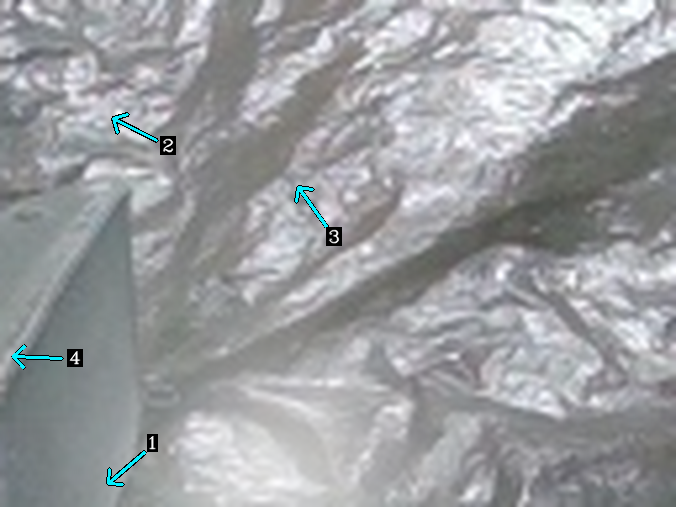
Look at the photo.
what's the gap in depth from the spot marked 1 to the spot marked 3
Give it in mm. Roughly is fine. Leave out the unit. 35
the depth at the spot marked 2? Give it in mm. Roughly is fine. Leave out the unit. 129
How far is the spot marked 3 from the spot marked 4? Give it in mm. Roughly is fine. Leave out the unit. 55
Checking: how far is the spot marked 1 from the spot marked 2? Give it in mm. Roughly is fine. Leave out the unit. 52
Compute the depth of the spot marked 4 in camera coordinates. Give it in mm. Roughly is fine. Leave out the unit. 72
